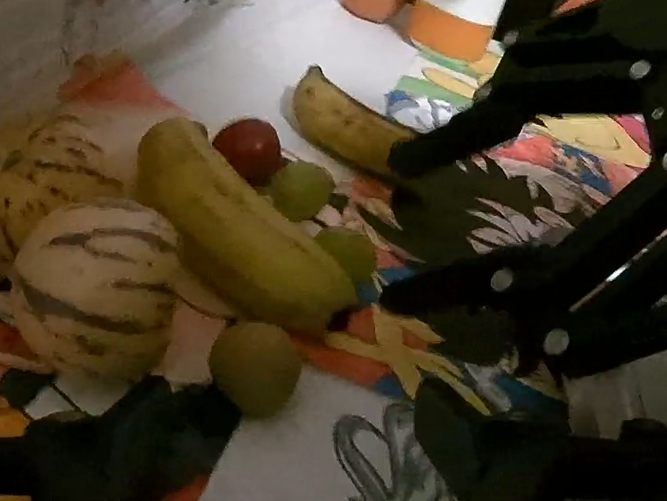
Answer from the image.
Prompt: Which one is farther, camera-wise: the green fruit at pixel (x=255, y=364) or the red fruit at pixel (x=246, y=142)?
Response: The red fruit

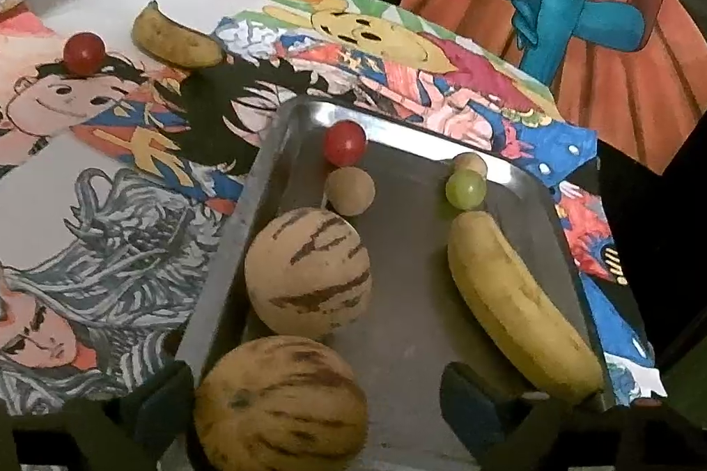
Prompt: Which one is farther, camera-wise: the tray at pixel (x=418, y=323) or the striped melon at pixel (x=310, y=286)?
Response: The tray

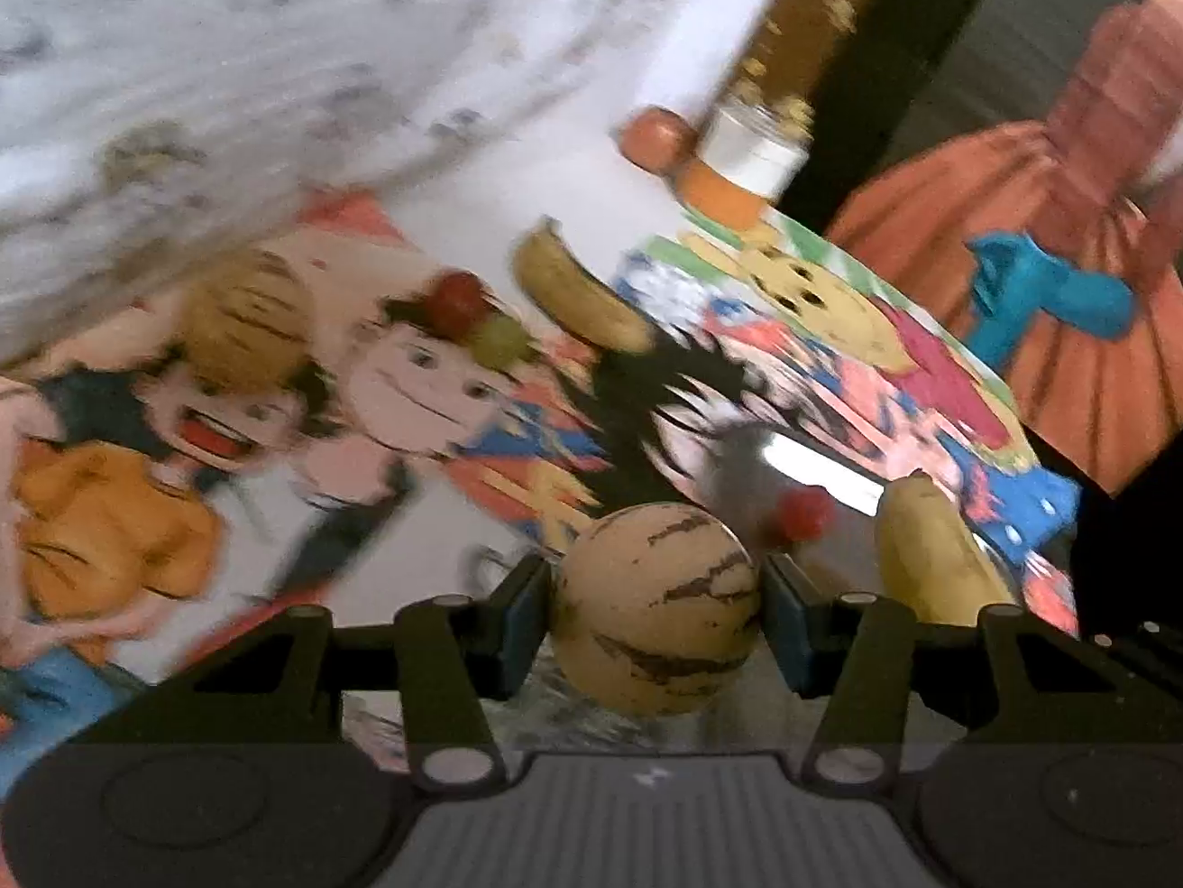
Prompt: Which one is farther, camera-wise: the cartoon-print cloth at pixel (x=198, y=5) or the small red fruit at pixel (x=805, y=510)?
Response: The small red fruit

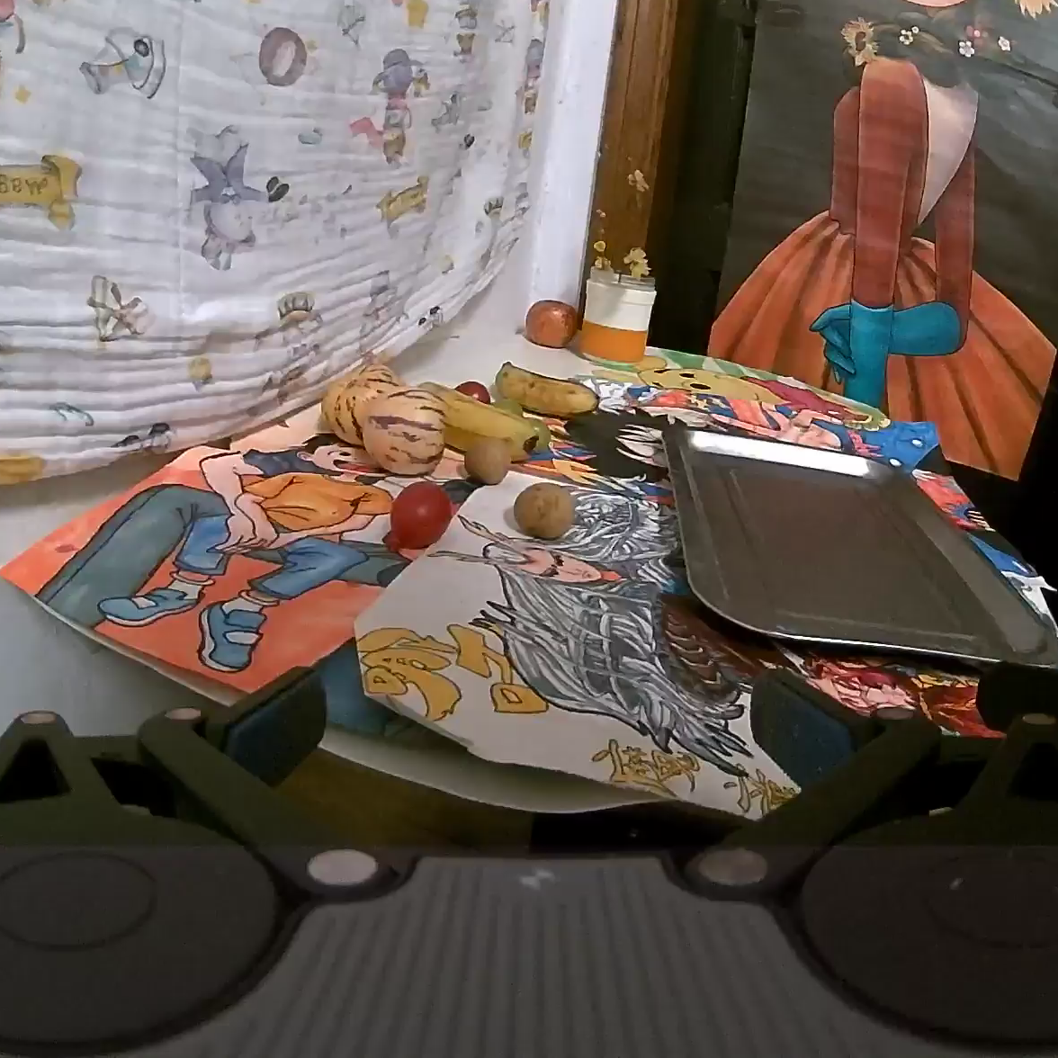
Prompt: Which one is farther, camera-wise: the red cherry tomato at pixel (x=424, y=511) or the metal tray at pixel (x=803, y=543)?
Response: The metal tray

